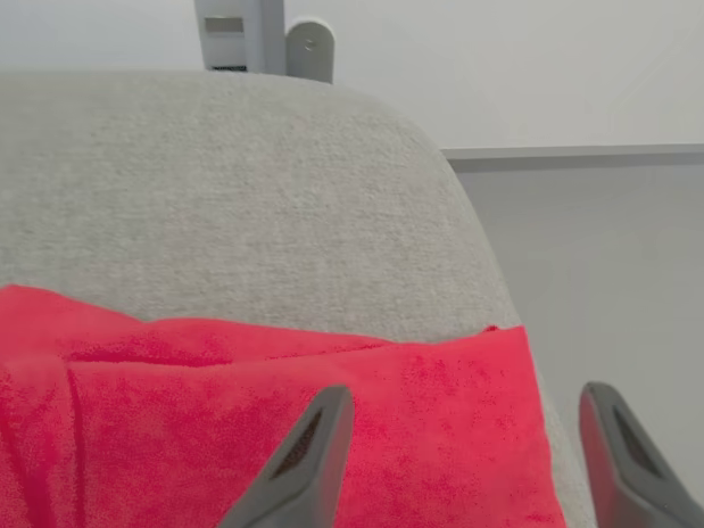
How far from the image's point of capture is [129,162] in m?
0.340

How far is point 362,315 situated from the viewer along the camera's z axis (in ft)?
0.960

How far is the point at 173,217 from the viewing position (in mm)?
318

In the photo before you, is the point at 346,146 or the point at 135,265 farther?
the point at 346,146

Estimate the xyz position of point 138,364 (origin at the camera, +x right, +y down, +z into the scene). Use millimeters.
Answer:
(-69, 34, 197)

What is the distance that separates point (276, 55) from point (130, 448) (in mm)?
473

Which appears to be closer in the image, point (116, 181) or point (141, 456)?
point (141, 456)

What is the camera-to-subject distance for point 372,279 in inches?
12.22

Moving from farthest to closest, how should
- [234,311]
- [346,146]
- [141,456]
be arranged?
[346,146], [234,311], [141,456]

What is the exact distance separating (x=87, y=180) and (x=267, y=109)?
11.6 centimetres

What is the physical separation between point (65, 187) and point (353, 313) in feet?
0.534

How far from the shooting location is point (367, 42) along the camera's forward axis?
0.589 metres

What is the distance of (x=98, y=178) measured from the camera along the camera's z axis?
0.329 m

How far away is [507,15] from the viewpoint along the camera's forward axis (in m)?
0.595

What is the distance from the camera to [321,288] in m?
0.300

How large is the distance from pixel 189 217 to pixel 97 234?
4.3cm

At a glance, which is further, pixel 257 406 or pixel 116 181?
pixel 116 181

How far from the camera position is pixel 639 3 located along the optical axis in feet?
1.995

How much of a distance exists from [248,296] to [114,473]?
12.1cm

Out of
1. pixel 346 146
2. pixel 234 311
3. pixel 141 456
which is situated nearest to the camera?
pixel 141 456

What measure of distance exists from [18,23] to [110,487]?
394mm

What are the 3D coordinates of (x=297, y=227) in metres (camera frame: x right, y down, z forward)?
(-0.029, -0.019, 0.326)

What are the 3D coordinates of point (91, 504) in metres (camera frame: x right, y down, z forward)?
(-0.076, 0.071, 0.175)
